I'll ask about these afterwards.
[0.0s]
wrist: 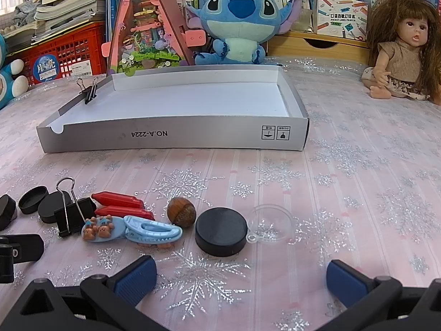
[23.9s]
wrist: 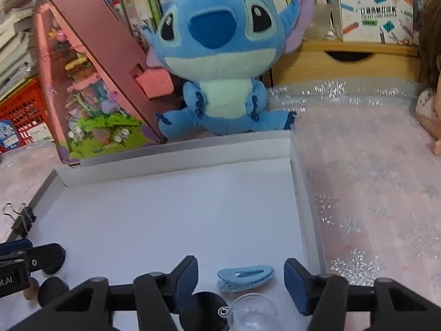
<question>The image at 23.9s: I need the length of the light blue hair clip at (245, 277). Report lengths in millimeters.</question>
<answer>40</answer>
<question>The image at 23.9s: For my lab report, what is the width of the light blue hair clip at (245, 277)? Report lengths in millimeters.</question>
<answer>16</answer>
